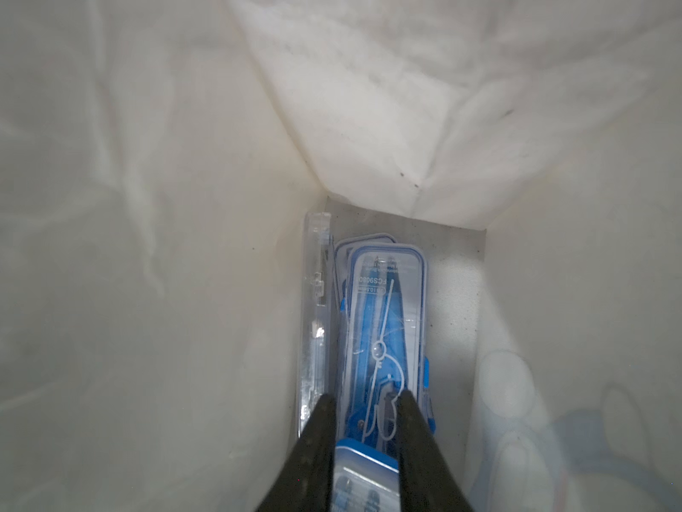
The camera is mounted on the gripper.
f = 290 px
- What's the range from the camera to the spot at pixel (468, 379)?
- In this image, the depth of the spot at pixel (468, 379) is roughly 19.0 cm.
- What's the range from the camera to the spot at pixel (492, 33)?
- In this image, the depth of the spot at pixel (492, 33) is roughly 4.5 cm.
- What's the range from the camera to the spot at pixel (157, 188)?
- In this image, the depth of the spot at pixel (157, 188) is roughly 7.0 cm.
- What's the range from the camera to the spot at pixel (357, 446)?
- In this image, the depth of the spot at pixel (357, 446) is roughly 14.8 cm.
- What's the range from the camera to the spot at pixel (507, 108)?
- In this image, the depth of the spot at pixel (507, 108) is roughly 6.0 cm.
